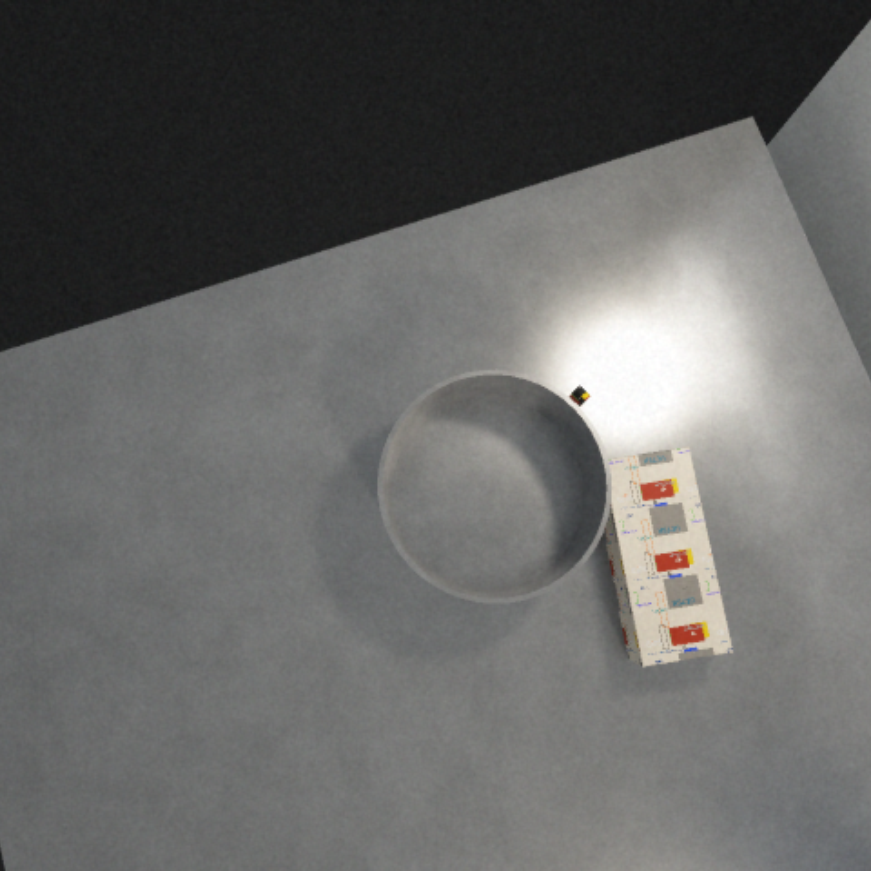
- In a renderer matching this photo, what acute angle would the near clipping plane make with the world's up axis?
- 81°
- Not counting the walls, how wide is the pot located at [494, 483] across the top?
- 8.1 inches
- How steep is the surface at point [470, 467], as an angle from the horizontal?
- 0°
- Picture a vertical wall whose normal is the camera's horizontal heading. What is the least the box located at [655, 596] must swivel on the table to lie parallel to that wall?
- 81°
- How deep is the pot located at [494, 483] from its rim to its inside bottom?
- 3.4 inches
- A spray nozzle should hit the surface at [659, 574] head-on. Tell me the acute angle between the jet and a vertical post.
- 0°
